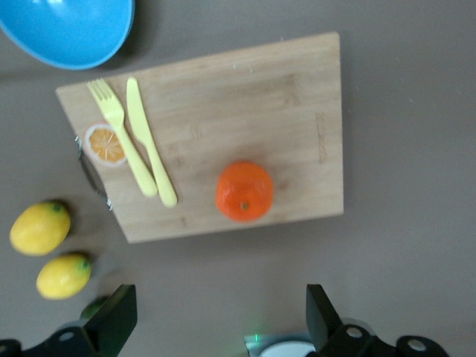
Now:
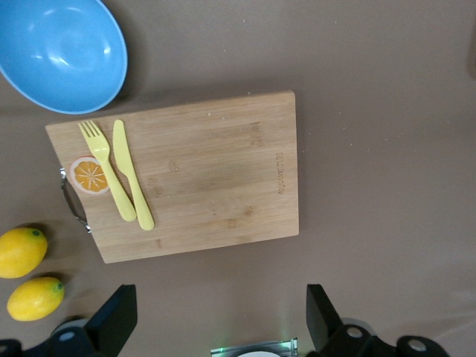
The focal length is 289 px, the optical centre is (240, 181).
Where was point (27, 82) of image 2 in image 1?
[27, 34]
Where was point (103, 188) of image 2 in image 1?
[120, 159]
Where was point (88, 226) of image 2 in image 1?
[108, 202]
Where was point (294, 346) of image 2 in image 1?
hidden
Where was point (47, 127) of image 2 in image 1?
[57, 91]
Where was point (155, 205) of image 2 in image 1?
[177, 178]
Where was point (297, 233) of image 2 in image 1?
[341, 212]
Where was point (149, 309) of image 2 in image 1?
[177, 292]
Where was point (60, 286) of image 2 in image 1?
[85, 265]
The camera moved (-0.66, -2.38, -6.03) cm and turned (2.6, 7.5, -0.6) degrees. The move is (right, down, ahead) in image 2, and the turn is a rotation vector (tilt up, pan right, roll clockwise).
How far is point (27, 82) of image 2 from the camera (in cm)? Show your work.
In image 1: (27, 34)
Lens distortion: small
Without the rotation = (27, 34) rotated by (-2.6, -7.5, 0.6) degrees = (-30, 32)
Parallax in x = -30 − 27 = -57 px
Pixels from centre = -30 − 240 = -270 px
Depth = (focal length × move right − pixels from centre × move ahead) ÷ parallax = (289 × (-0.66) − (-270) × (-6.03)) ÷ (-57) = (-190.74 − 1628.1) ÷ (-57) = -1818.84 ÷ (-57) = 31.9 cm
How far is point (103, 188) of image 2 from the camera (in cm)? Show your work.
In image 1: (120, 159)
Lens distortion: small
Without the rotation = (120, 159) rotated by (-2.6, -7.5, 0.6) degrees = (73, 170)
Parallax in x = 73 − 103 = -30 px
Pixels from centre = 73 − 240 = -167 px
Depth = (focal length × move right − pixels from centre × move ahead) ÷ parallax = (289 × (-0.66) − (-167) × (-6.03)) ÷ (-30) = (-190.74 − 1007.01) ÷ (-30) = -1197.75 ÷ (-30) = 39.9 cm
